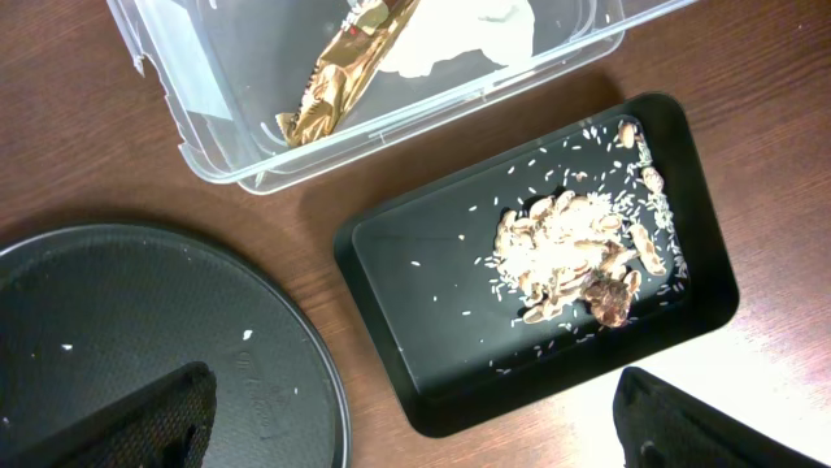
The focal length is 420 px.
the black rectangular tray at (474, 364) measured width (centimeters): 18.8
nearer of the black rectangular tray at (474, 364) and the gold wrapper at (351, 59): gold wrapper
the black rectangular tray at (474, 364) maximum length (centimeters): 27.4
